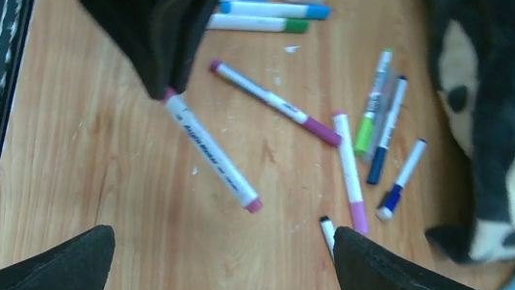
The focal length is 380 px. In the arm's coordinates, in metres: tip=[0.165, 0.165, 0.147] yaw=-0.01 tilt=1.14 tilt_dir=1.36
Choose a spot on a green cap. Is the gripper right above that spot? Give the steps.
Green cap: at (295, 26)
Going straight down, the gripper lands at: (152, 255)
Gap right in the image ≈ 0.128 m
Gap up in the image ≈ 0.226 m
Image right, in the arm's axes = (cos(yaw), sin(yaw)) = (cos(-0.01), sin(-0.01)) = (1.000, -0.010)
Image up, in the arm's axes = (-sin(yaw), cos(yaw)) = (0.010, 1.000)
Move = gap right * image right + gap up * image up = 0.128 * (1.000, -0.010) + 0.226 * (0.010, 1.000) = (0.130, 0.225) m
New position = tip + move = (0.165, 0.165) + (0.130, 0.225) = (0.295, 0.390) m
Distance to move = sqrt(0.130^2 + 0.225^2) = 0.260 m
Lined up (within 0.02 m)? 0.260 >= 0.02, so no
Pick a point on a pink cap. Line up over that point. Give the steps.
Pink cap: at (254, 207)
Going straight down, the gripper lands at: (152, 255)
Gap right in the image ≈ 0.049 m
Gap up in the image ≈ 0.027 m
Image right, in the arm's axes = (cos(yaw), sin(yaw)) = (cos(-0.01), sin(-0.01)) = (1.000, -0.010)
Image up, in the arm's axes = (-sin(yaw), cos(yaw)) = (0.010, 1.000)
Move = gap right * image right + gap up * image up = 0.049 * (1.000, -0.010) + 0.027 * (0.010, 1.000) = (0.049, 0.027) m
New position = tip + move = (0.165, 0.165) + (0.049, 0.027) = (0.214, 0.192) m
Distance to move = sqrt(0.049^2 + 0.027^2) = 0.056 m
Lined up before moving (within 0.02 m)? 0.056 >= 0.02, so no
